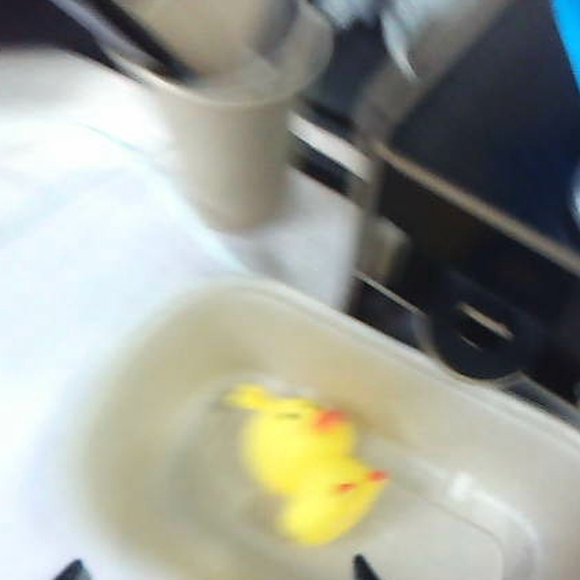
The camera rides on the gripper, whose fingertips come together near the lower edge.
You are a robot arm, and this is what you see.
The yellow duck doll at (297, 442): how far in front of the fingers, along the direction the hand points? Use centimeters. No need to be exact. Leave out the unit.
10
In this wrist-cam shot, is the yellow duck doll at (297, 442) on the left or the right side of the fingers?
right
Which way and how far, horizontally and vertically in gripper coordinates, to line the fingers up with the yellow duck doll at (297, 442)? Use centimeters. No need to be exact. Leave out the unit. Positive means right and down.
[1, 6]
